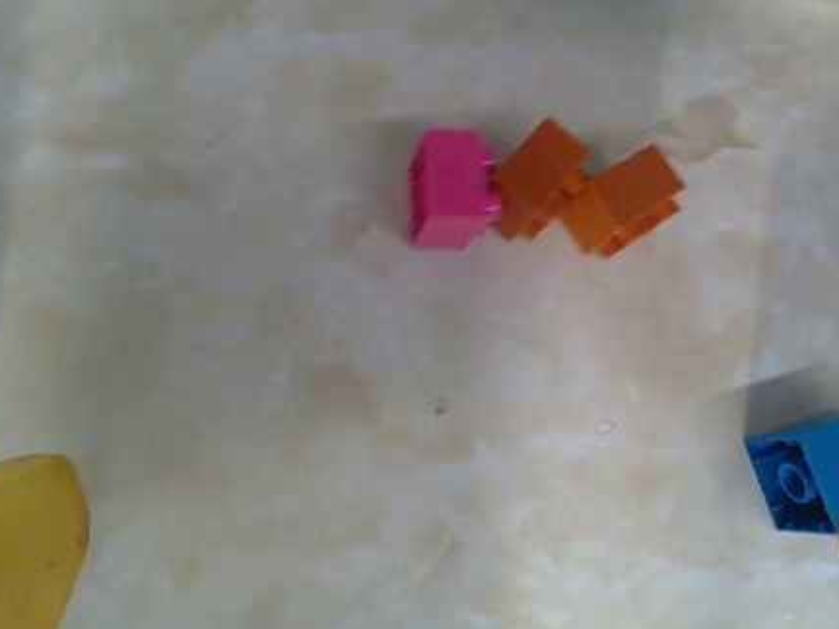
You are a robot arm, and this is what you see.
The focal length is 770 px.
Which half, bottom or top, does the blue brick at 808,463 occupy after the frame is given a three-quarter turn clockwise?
Top

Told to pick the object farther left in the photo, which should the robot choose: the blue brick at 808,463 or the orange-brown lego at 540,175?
The orange-brown lego

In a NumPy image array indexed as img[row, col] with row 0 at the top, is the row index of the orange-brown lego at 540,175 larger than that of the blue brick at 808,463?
No

